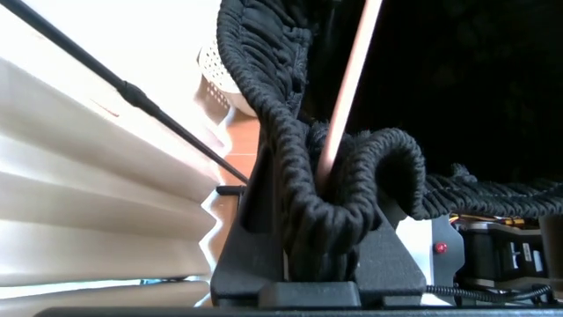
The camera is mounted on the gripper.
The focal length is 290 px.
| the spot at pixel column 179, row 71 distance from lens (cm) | 109.9 |
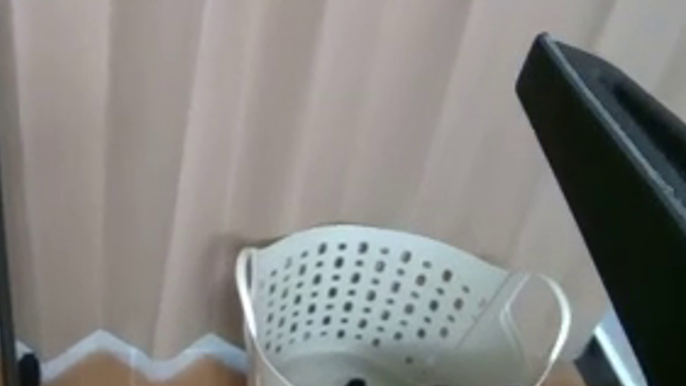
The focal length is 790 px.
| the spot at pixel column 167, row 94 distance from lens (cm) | 105.9 |
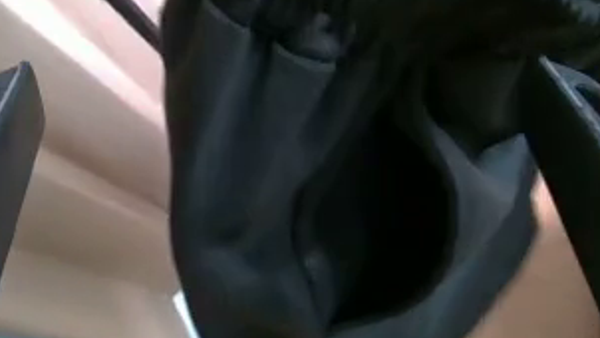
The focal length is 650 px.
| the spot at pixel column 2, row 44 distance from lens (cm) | 80.2 |
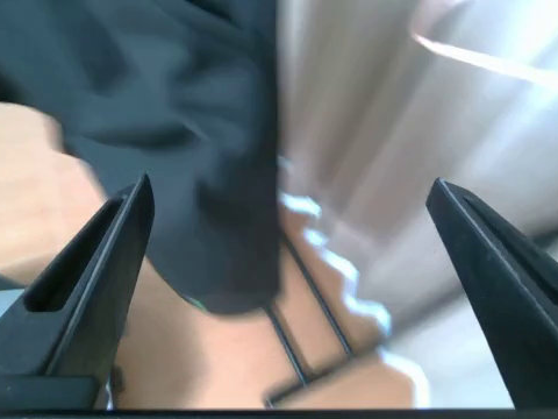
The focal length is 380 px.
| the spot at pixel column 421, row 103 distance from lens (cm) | 75.8 |
